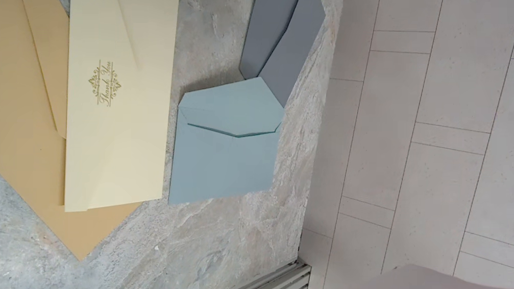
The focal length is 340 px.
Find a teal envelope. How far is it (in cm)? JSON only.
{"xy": [224, 152], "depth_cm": 47.5}
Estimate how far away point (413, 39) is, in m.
0.668
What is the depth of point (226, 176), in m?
0.492
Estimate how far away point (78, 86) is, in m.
0.297
